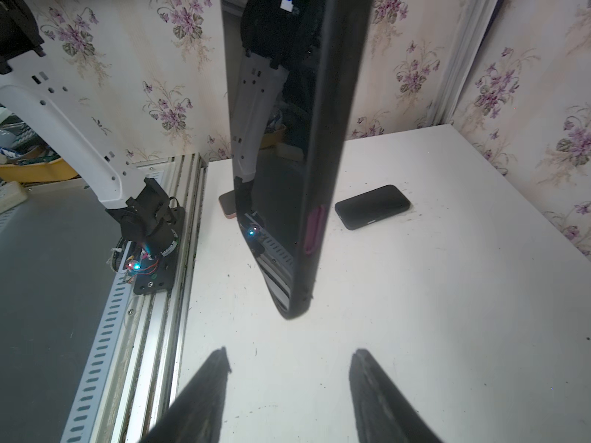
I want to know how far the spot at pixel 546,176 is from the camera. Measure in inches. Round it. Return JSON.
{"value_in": 21}
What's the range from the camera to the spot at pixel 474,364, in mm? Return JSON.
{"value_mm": 361}
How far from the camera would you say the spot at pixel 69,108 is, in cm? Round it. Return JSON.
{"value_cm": 31}
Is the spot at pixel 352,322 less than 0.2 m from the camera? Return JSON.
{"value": false}
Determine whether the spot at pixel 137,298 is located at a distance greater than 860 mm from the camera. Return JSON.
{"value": false}
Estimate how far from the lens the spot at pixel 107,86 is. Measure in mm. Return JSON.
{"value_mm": 568}
